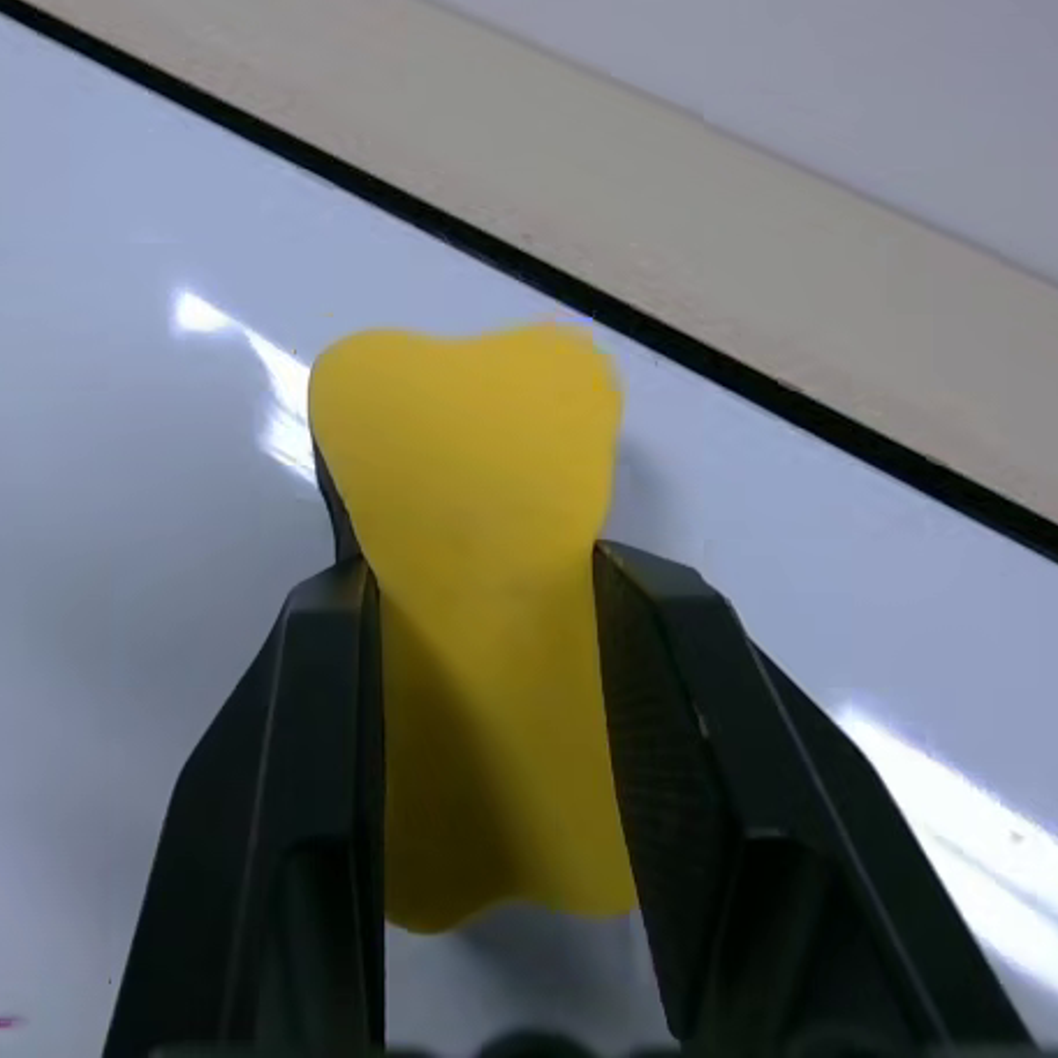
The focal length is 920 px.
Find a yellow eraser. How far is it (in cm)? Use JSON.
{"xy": [482, 570], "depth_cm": 9.8}
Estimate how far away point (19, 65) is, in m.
0.169
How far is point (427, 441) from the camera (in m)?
0.101
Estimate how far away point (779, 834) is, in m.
0.062
